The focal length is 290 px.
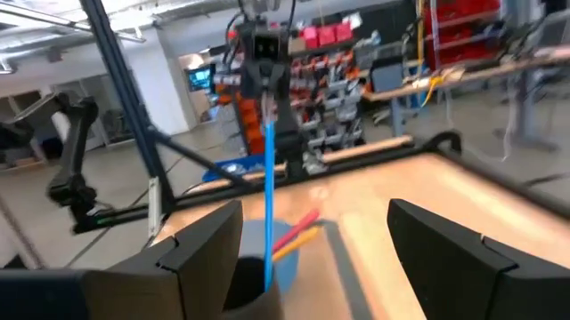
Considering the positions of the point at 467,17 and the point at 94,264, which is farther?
the point at 467,17

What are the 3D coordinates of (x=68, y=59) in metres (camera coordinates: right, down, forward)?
(-3.466, -1.634, 4.534)

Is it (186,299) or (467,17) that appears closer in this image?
(186,299)

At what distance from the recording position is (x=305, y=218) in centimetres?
42.0

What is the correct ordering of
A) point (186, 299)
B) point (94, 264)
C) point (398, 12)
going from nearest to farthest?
point (186, 299), point (94, 264), point (398, 12)

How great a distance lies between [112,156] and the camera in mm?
5202

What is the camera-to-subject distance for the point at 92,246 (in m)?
2.657

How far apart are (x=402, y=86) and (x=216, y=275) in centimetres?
252.1

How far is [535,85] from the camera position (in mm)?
2467

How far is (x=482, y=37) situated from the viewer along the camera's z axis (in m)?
4.372

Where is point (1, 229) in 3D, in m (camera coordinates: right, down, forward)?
(-2.256, 0.539, 2.267)

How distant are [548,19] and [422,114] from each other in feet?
5.356

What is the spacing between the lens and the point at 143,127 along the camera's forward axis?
2.342 ft

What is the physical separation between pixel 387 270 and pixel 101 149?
6034 mm

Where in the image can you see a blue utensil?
(268, 169)

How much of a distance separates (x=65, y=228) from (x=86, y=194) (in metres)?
3.045

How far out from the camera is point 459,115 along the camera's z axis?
3.774 metres

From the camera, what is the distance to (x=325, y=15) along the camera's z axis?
455.5 centimetres
